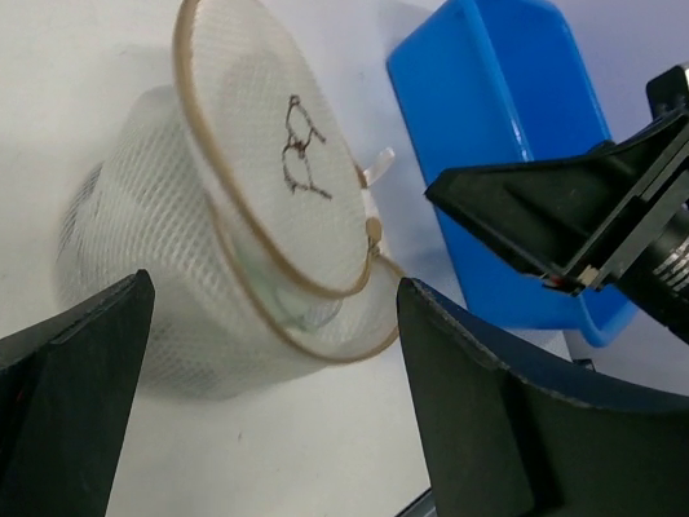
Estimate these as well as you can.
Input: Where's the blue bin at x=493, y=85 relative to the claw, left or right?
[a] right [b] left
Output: [a] right
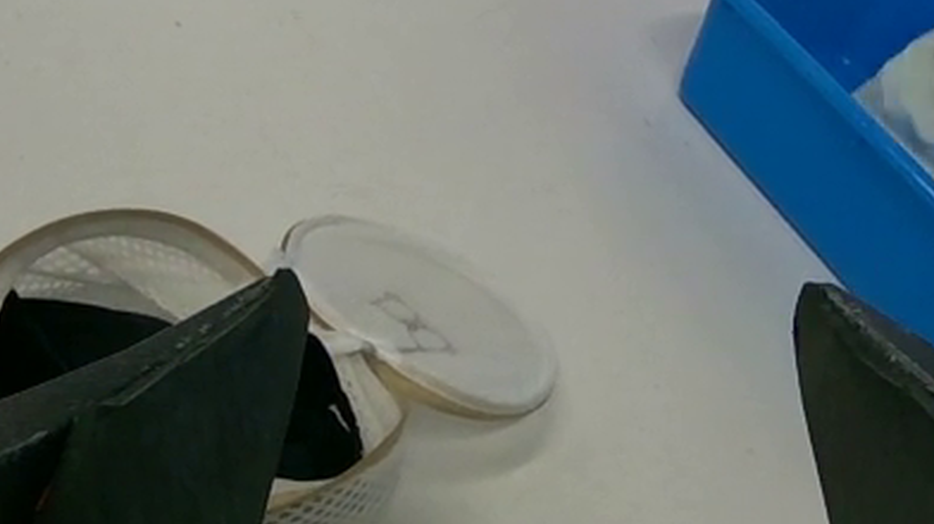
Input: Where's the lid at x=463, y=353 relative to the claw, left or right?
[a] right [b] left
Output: [b] left
